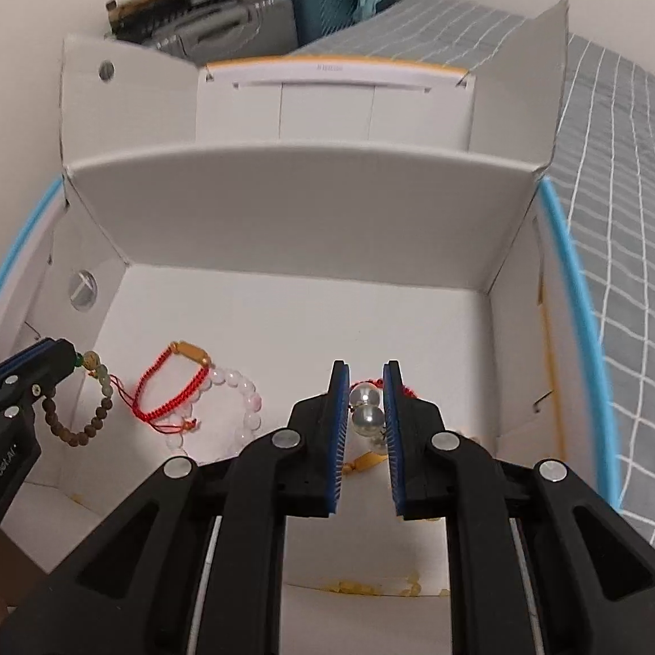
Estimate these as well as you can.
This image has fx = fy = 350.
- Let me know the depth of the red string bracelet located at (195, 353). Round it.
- The camera is 22 centimetres from the red string bracelet located at (195, 353).
